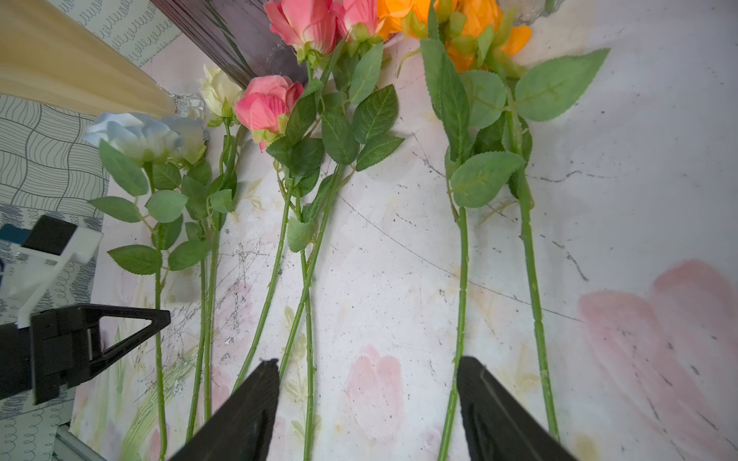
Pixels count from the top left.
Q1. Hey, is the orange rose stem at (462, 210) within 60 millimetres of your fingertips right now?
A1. nope

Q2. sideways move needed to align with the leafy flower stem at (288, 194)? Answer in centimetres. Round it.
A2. left by 8

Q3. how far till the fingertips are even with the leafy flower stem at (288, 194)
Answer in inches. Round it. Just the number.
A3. 8

